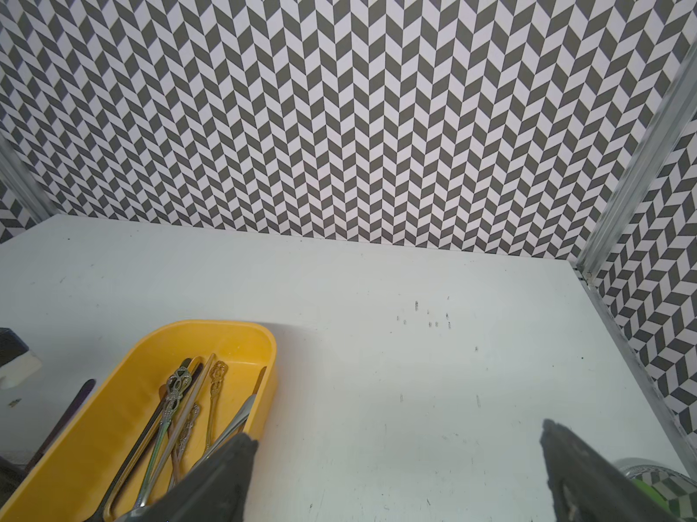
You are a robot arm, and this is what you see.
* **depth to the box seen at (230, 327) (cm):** 37.8
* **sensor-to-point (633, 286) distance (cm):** 45.5
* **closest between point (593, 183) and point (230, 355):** point (230, 355)
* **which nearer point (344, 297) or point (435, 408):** point (435, 408)
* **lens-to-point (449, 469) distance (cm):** 30.3
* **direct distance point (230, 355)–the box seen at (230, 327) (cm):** 4.8
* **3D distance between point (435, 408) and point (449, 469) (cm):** 6.3
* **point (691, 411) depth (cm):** 33.2
